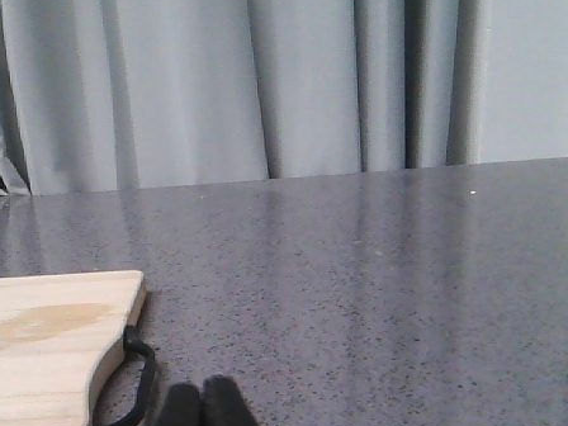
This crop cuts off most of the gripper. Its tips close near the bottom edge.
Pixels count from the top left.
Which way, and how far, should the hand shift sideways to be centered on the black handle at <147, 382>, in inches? 1.1 inches left
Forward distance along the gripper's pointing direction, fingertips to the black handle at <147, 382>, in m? 0.173 meters
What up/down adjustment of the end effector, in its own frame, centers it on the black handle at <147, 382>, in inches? 3.9 inches down
